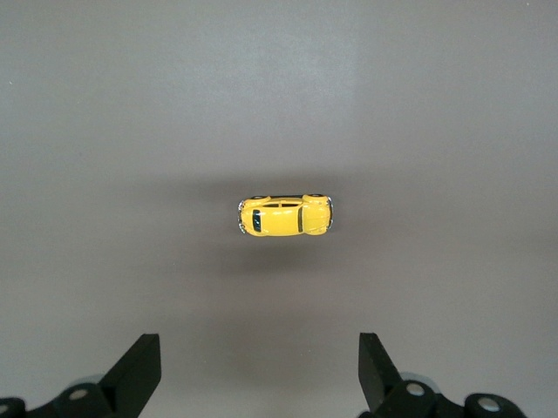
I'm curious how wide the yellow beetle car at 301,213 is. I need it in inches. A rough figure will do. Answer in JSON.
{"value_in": 2}
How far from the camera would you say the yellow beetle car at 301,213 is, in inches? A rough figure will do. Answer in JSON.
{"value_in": 15}
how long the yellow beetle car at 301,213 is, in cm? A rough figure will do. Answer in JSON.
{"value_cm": 11}
